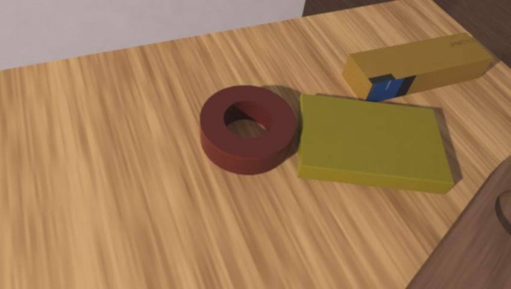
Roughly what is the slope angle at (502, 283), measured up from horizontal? Approximately 0°.
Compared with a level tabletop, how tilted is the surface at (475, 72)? Approximately 90°.
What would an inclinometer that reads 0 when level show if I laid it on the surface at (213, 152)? Approximately 90°.
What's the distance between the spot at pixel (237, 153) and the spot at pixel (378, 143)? Approximately 9 centimeters.
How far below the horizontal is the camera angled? Approximately 52°.
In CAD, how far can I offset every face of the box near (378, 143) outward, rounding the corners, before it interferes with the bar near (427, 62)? Approximately 1 centimeter.
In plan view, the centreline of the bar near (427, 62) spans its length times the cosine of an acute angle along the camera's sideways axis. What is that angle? Approximately 21°.
